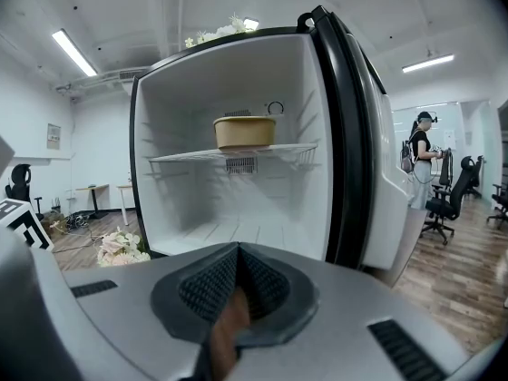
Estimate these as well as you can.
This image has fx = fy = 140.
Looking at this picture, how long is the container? 0.101 metres
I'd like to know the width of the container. 0.047 metres
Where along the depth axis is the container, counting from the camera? 0.216 metres
